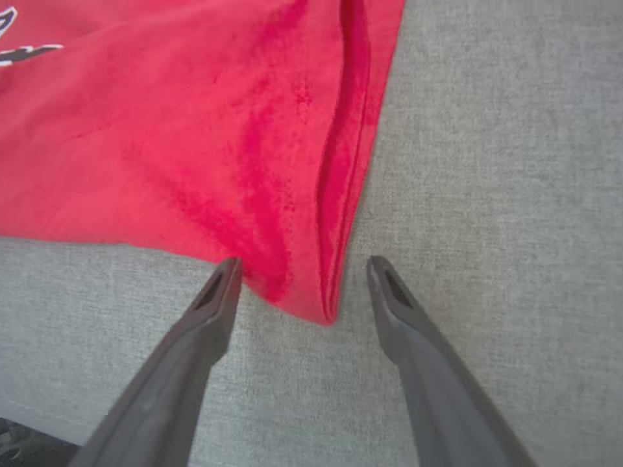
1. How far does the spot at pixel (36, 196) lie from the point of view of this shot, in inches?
about 5.5 in
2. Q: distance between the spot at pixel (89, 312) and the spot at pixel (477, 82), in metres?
about 0.169 m
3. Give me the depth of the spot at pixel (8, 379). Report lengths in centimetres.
about 13.5 cm
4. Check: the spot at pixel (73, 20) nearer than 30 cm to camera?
yes
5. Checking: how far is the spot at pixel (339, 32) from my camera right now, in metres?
about 0.113 m
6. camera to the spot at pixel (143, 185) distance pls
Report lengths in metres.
about 0.127 m
